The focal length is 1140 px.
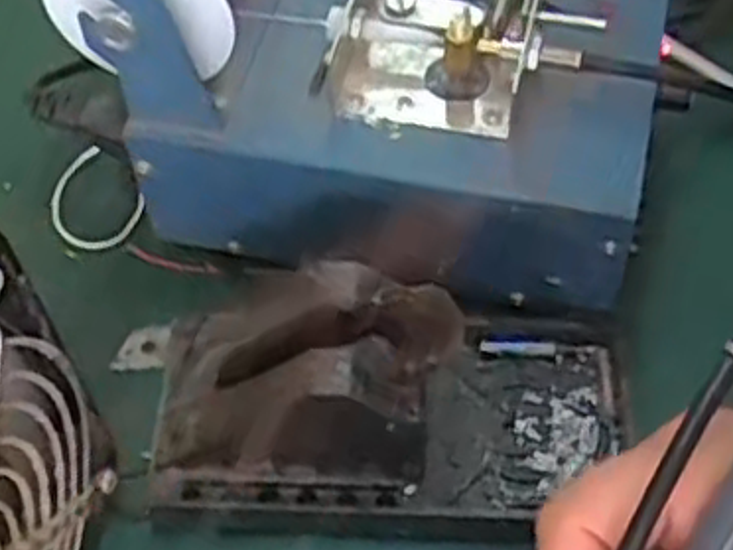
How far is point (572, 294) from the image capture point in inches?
15.96

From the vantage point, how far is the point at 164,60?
0.37 m

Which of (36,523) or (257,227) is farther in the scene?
(257,227)

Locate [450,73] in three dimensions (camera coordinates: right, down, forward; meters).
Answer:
(0.029, -0.070, 0.397)

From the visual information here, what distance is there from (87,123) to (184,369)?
0.10 metres

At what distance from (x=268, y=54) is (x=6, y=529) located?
0.607 ft

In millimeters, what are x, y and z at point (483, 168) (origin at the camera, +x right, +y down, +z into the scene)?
(39, -35, 376)

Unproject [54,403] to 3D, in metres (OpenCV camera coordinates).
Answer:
(-0.089, 0.036, 0.324)

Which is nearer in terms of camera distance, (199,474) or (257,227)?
(199,474)

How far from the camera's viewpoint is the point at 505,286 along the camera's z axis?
41.1cm

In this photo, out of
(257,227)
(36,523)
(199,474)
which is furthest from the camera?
(257,227)

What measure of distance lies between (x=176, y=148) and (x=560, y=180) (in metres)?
0.13

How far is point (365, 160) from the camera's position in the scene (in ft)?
1.26

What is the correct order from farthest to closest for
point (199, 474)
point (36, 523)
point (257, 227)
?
point (257, 227) > point (199, 474) > point (36, 523)

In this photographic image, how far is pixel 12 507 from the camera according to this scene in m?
0.31

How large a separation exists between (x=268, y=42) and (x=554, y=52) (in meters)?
0.10

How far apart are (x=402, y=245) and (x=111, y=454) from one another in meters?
0.12

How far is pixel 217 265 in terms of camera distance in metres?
0.44

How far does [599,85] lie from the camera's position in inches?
15.16

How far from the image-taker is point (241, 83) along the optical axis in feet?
1.31

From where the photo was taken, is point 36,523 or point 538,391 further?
point 538,391

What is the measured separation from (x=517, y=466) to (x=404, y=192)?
0.10 m

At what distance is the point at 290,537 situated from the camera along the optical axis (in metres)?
0.38
